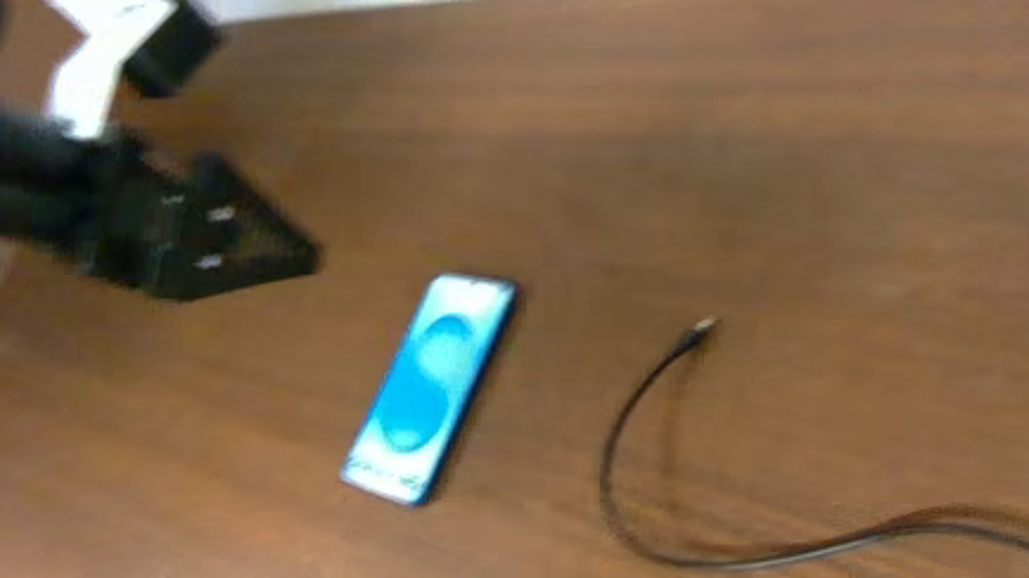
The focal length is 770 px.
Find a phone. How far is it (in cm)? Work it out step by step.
Location: (406, 434)
Edge pixels: (380, 495), (476, 278)
Apparent span = √((476 − 380)² + (495 − 278)²) = 237 px
Physical span ≈ 15.9 cm
Distance from the camera = focal length × physical span ÷ apparent span = 770 × 15.9 ÷ 237 = 51.7 cm
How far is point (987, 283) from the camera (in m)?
0.400
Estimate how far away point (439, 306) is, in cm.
54.1
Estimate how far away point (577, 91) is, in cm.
58.7
